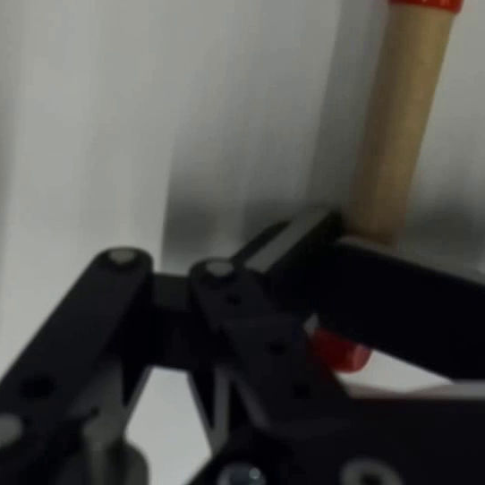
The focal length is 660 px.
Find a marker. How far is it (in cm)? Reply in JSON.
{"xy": [405, 119], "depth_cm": 14.2}
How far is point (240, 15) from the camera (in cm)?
15.6
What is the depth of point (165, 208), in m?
0.165
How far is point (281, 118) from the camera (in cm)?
15.9
